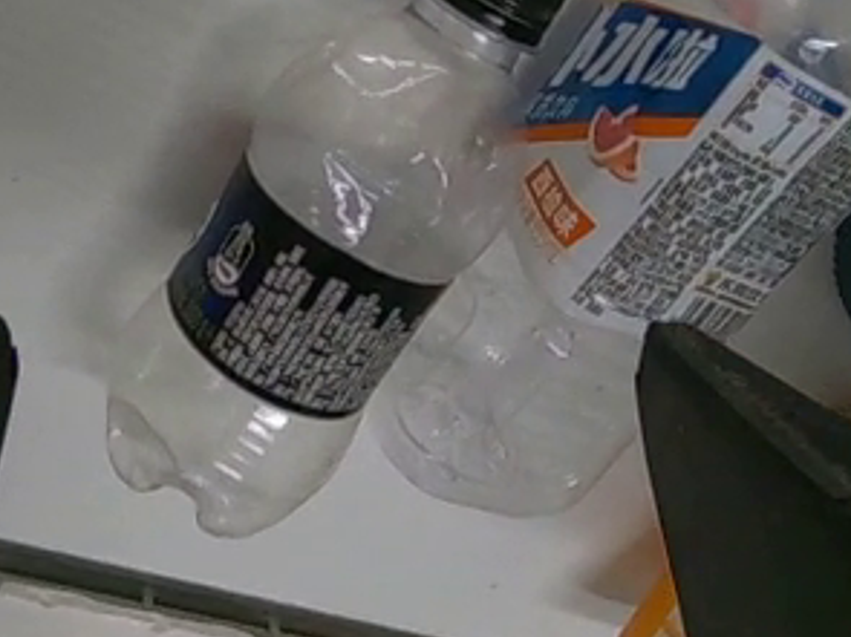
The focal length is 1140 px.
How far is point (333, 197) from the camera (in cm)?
23.5
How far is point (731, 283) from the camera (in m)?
0.25
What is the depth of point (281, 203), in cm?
23.8
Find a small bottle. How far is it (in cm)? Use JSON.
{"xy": [370, 188], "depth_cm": 23.4}
